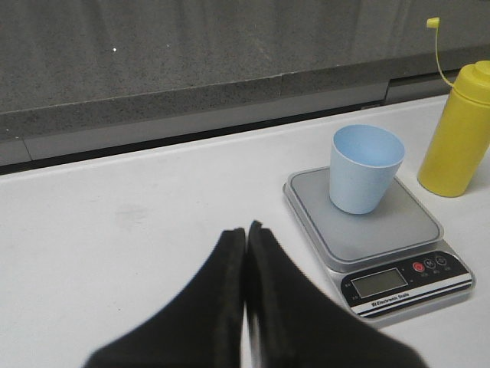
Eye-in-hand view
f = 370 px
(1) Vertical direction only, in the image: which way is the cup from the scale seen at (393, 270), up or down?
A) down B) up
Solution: B
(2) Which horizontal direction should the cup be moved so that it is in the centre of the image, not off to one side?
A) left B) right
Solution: A
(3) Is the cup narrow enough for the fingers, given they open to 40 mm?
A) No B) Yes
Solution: A
